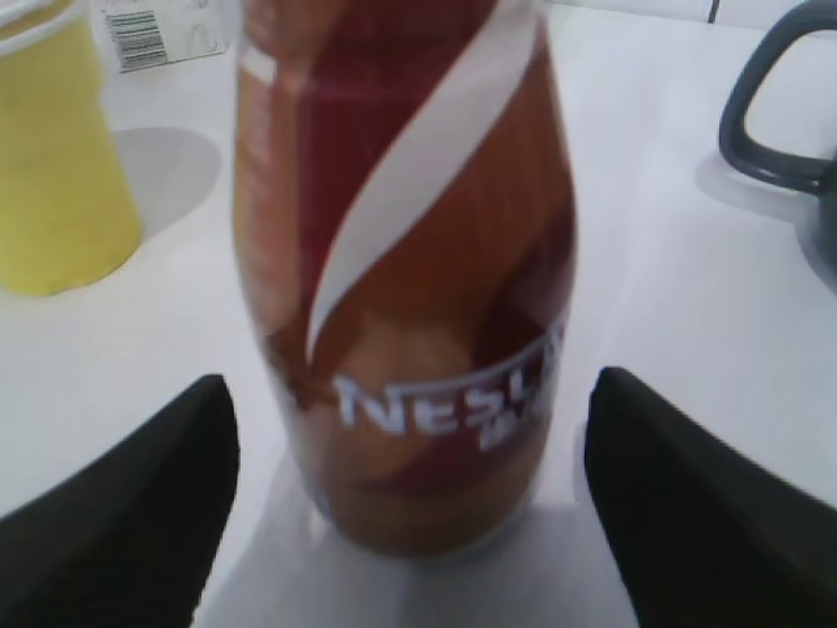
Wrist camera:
<question>Calculate the gripper-frame translation, excluding approach, that aligns the gripper with the cup at (808, 175). Tell me briefly.</question>
<answer>Shift it 4.7 inches to the right and 1.0 inches up.</answer>
